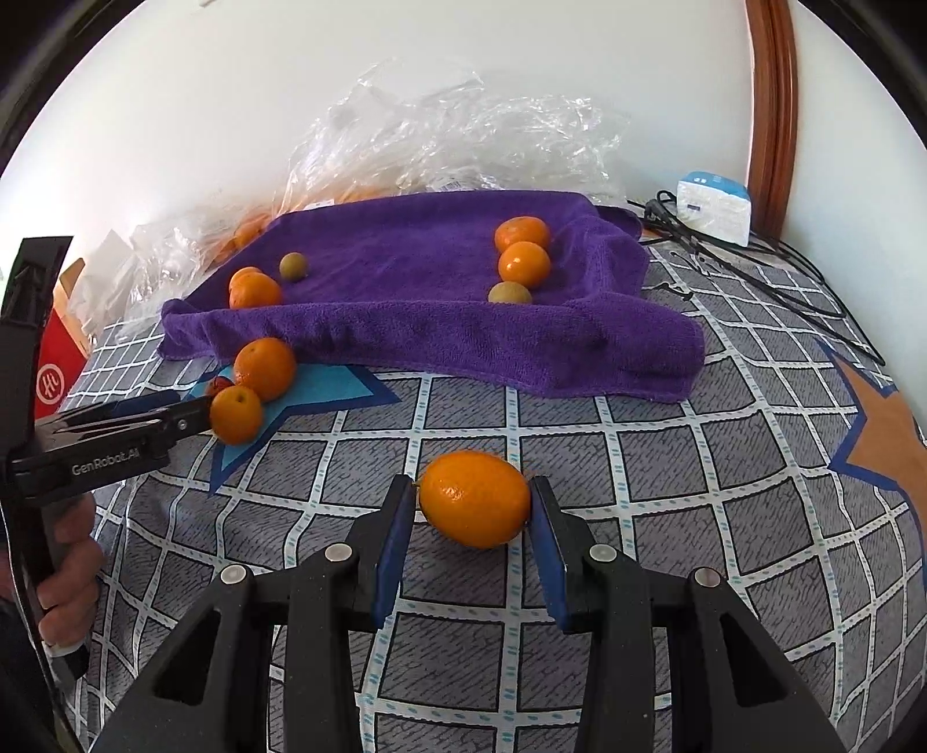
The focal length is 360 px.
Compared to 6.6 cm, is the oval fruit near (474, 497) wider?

no

